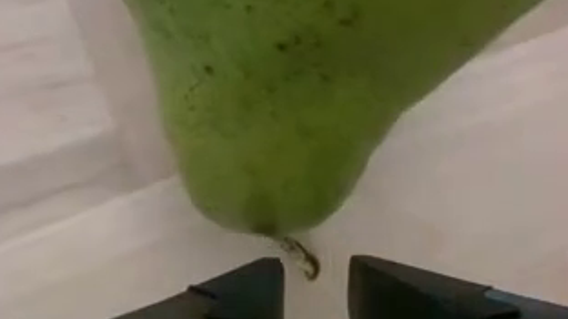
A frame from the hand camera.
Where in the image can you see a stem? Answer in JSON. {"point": [303, 250]}
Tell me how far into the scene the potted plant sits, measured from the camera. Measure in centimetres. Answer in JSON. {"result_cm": null}
